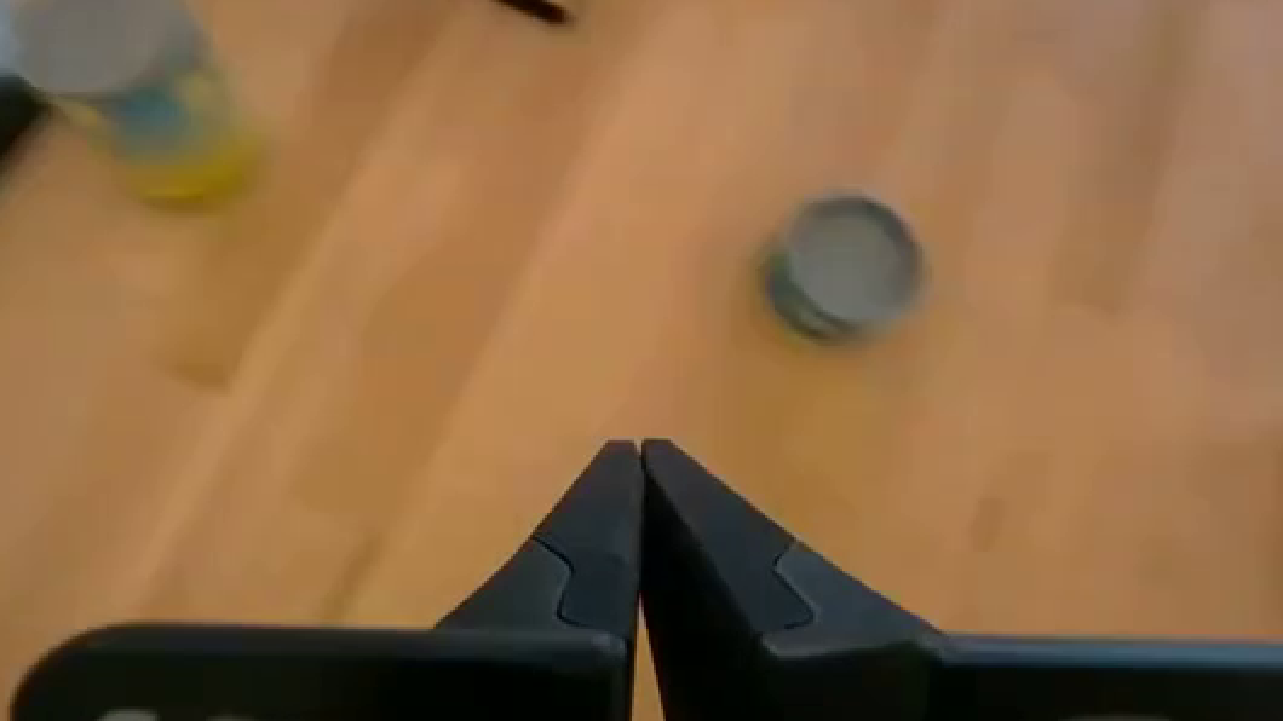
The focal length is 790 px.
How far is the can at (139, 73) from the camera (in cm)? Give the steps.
Real size: about 5.9 cm
Opposite edges: (58, 110), (206, 43)
Size in pixels = sqrt((206 - 58)^2 + (110 - 43)^2) = 162 px
Distance = focal length * real size / size in pixels = 790 * 5.9 / 162 = 28.8 cm
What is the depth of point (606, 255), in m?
0.38
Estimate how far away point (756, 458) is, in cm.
35.5
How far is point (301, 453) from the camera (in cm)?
33.9
